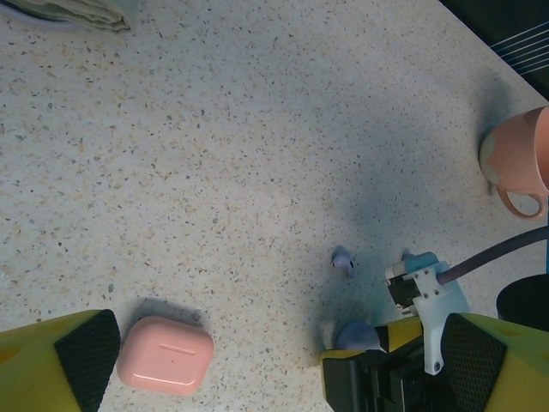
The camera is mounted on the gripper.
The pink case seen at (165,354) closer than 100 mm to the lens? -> No.
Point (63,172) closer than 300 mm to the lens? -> Yes.
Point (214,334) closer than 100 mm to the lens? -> No.
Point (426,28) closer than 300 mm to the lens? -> No.
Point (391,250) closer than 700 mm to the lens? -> Yes.
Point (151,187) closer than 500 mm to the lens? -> Yes.
